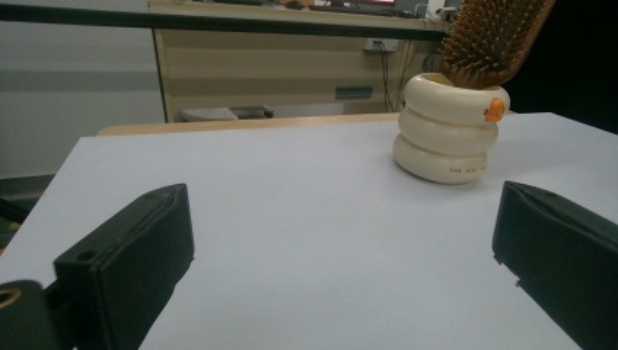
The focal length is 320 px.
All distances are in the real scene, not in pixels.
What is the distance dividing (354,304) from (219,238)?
0.355 ft

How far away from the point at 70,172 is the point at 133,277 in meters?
0.31

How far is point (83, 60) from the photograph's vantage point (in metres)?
1.14

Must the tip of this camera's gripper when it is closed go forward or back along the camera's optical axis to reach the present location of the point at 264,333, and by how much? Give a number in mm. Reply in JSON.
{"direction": "forward", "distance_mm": 57}

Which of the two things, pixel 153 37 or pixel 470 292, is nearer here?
pixel 470 292

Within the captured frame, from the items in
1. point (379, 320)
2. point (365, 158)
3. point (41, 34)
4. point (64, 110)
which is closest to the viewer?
point (379, 320)

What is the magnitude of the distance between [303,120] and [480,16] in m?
0.30

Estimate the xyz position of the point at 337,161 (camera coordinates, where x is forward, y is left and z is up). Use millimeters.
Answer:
(365, -32, 16)

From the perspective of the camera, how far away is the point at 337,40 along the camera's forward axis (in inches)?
57.88

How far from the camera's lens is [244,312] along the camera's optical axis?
0.18 metres

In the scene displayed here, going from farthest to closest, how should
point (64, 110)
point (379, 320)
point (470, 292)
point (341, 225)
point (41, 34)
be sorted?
point (64, 110)
point (41, 34)
point (341, 225)
point (470, 292)
point (379, 320)

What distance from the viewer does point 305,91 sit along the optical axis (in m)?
1.55

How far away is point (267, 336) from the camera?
0.556 ft

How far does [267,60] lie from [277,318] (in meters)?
1.38

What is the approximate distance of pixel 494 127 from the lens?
1.032ft

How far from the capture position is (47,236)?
8.72 inches

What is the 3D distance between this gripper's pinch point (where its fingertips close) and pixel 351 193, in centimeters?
19.4

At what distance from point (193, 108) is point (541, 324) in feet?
4.69

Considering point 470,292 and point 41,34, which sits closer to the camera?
point 470,292

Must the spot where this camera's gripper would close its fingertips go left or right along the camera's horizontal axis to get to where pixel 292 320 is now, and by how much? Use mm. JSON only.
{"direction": "left", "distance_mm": 19}

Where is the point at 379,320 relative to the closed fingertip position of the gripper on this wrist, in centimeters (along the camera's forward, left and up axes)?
(7.0, -3.1, -7.7)

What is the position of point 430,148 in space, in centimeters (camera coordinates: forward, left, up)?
(32.0, -12.3, 2.8)

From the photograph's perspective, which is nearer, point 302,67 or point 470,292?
point 470,292

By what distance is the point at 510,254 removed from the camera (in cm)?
8.5

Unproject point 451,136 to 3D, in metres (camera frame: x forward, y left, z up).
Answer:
(0.307, -0.138, 0.038)

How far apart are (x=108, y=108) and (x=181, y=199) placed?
4.622 feet

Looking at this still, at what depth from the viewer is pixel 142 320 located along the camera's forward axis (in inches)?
2.59
